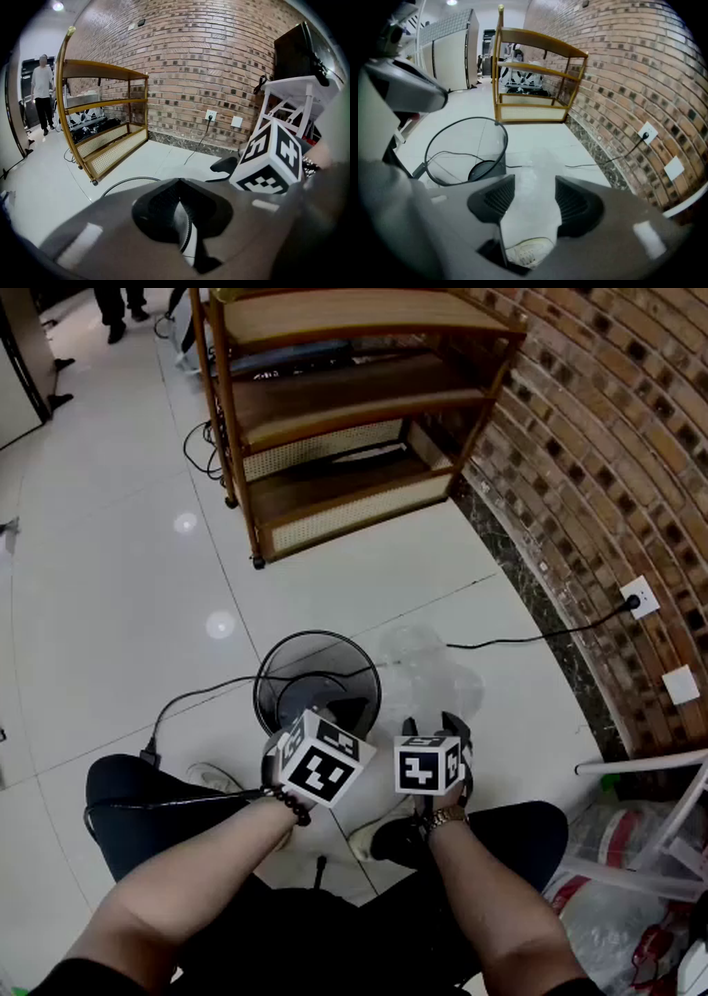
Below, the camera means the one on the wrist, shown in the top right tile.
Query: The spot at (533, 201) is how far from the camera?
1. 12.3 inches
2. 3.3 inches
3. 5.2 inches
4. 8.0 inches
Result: 1
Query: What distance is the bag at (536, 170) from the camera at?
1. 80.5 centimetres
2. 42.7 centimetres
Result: 2
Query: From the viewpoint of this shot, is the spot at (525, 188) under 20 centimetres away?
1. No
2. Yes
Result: 1
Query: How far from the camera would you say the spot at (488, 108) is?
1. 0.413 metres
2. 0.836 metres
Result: 2
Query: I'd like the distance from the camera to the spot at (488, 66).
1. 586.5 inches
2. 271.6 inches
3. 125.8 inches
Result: 3
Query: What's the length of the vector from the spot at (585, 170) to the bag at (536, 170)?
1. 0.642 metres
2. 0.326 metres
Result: 2
